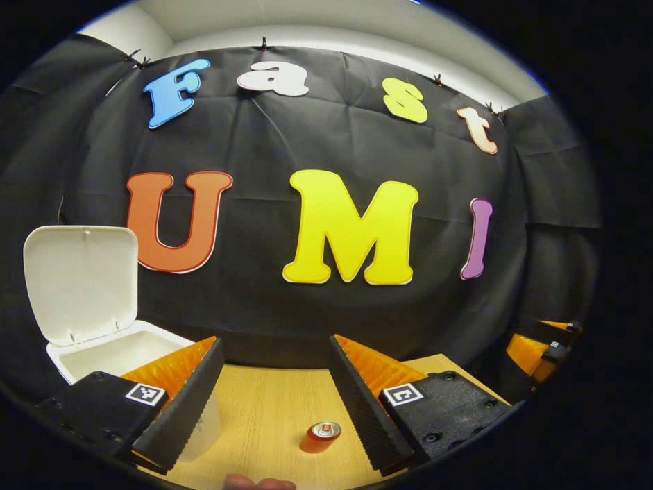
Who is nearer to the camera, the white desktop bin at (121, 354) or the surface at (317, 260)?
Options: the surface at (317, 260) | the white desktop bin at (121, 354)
the white desktop bin at (121, 354)
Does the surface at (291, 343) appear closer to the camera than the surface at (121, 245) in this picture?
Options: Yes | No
No
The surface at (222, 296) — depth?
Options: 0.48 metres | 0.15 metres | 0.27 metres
0.48 metres
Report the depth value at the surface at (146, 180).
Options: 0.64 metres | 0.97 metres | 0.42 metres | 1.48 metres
0.42 metres
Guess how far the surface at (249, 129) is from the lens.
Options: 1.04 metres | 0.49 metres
0.49 metres
